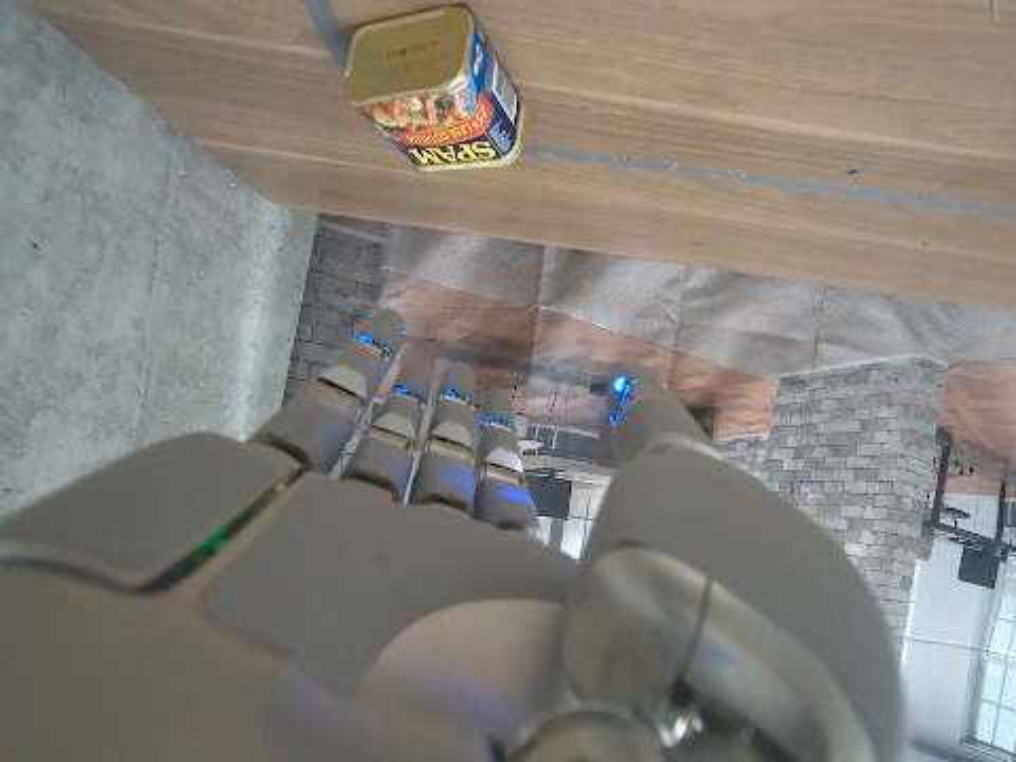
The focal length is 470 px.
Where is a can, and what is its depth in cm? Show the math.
Pixel: (430, 92)
Edges: (363, 111), (507, 77)
Apparent span = √((507 - 363)² + (111 - 77)²) = 148 px
Actual span ≈ 9.6 cm
Depth = focal length × actual span / apparent span = 470 × 9.6 / 148 = 30.5 cm
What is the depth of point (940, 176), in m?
0.39
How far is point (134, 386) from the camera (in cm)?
46.7
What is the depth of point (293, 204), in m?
0.65
